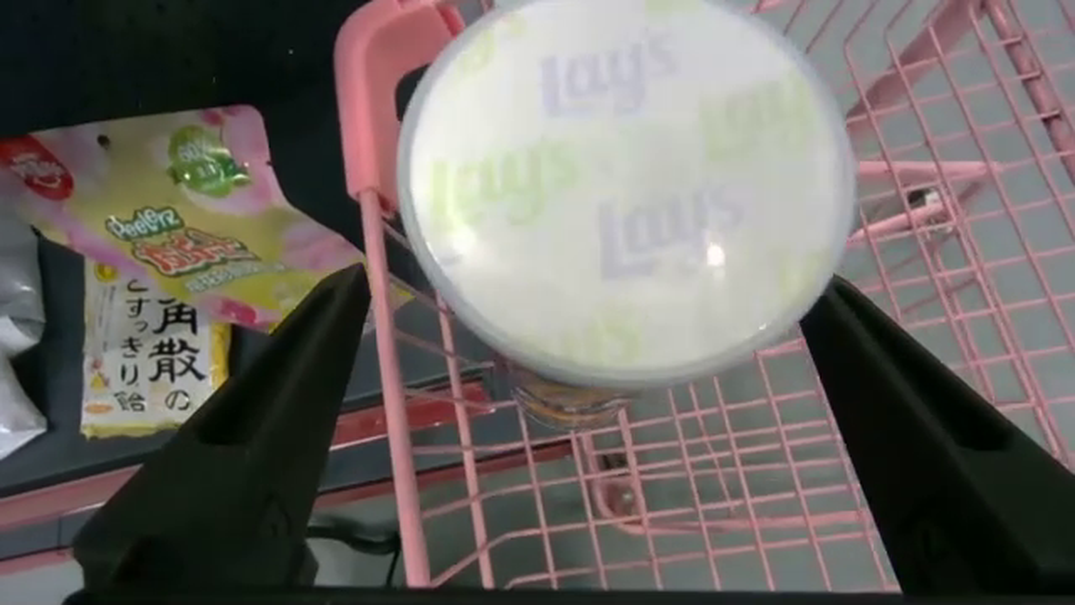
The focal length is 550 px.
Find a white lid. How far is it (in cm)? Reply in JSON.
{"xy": [629, 160], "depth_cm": 8.0}
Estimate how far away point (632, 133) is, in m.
0.082
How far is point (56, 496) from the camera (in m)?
0.466
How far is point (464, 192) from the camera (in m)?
0.080
